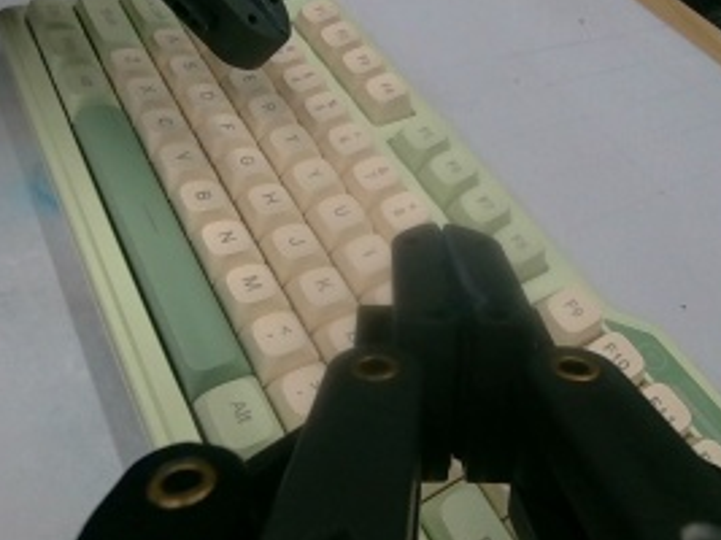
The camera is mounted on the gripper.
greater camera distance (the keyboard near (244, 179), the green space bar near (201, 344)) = the keyboard
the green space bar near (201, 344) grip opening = 0.018m
